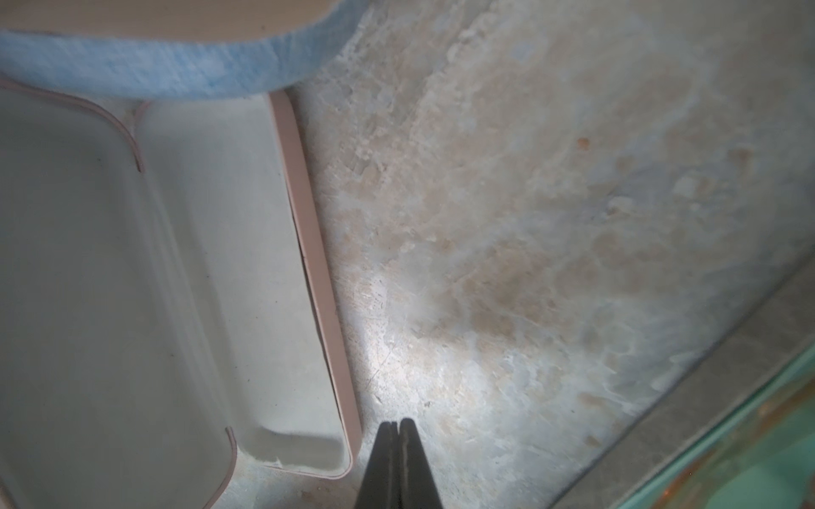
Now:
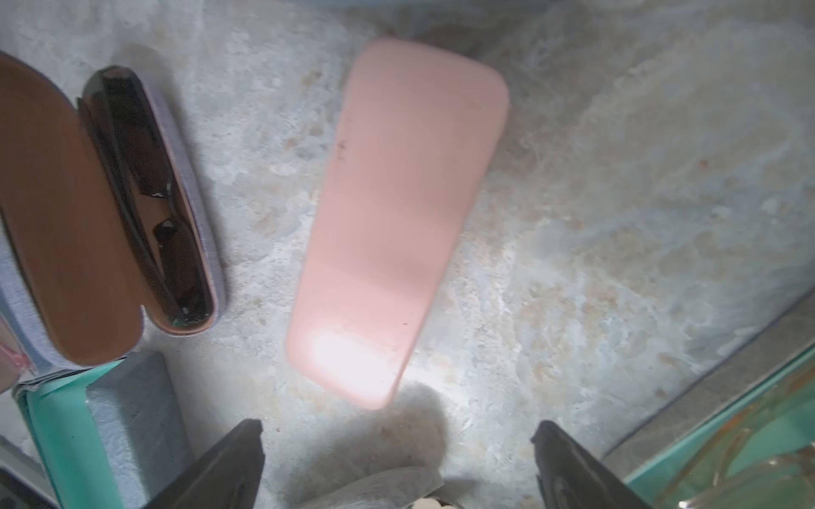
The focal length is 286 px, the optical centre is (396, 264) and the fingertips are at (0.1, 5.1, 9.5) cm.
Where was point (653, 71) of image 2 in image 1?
[492, 28]
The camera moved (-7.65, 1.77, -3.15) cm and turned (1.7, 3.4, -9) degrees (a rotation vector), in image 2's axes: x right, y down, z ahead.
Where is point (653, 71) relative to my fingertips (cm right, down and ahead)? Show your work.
In image 1: (492, 28)
Lens distortion: small
With the camera's turn undone = (492, 28) rotated by (-1.7, -3.4, 9) degrees = (505, 62)
Disparity in x = 505 - 653 = -148 px
Pixels from centre = 505 - 396 = 109 px
Depth = (focal length · move right - pixels from centre · move ahead) / disparity = (286 · (-7.65) - 109 · (-3.15)) / (-148) = (-2187.9 - (-343.35)) / (-148) = -1844.55 / (-148) = 12.5 cm
Right of the camera ≈ 11.3 cm
Down from the camera ≈ -7.9 cm
Offset = (right, down, depth) - fingertips = (11.3, -7.9, 12.5) - (0.1, 5.1, 9.5) = (11.2, -13.0, 3.0) cm
Between the fingers? no
